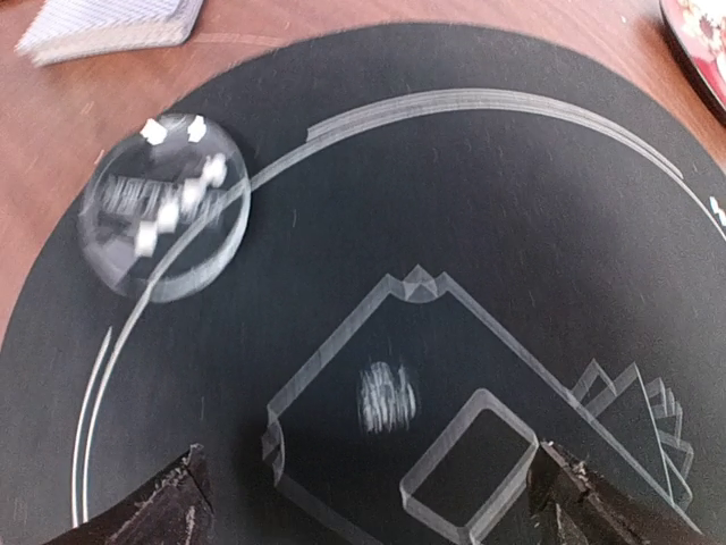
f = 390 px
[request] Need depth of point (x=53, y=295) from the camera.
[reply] ~0.107 meters
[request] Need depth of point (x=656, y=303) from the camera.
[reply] ~0.144 meters
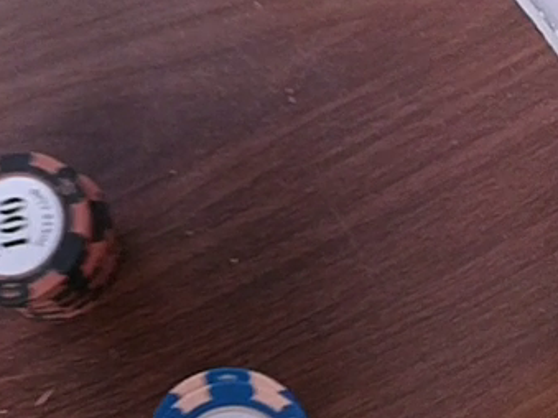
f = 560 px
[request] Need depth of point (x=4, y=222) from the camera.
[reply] ~0.127 meters
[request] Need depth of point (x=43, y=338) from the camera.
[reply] ~0.157 meters
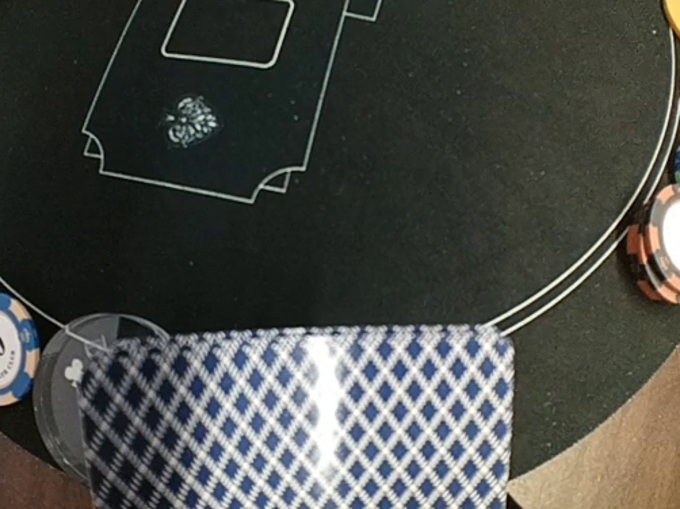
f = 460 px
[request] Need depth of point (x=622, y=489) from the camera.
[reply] ~0.130 meters
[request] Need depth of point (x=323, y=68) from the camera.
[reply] ~0.151 meters
